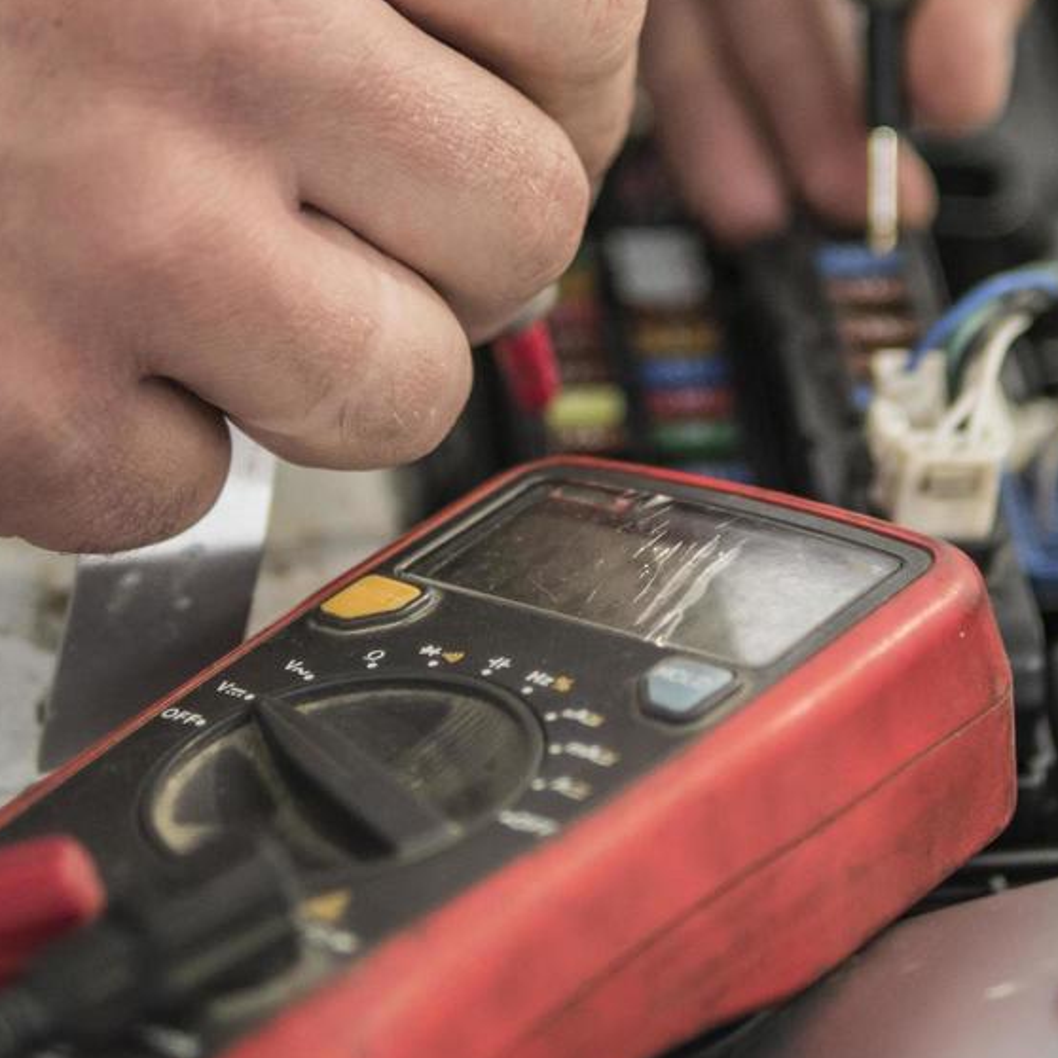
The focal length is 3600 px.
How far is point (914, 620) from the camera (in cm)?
47.5
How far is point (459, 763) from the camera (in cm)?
45.6
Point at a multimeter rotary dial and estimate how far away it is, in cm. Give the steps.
Pixel: (351, 772)
Endpoints: (145, 806), (543, 742)
Size in the image = sqrt((543 - 145)^2 + (806 - 742)^2) = 403 px
Actual size: about 5.1 cm
Distance from the camera = focal length * actual size / size in the image = 3600 * 5.1 / 403 = 45.6 cm
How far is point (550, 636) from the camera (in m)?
0.479
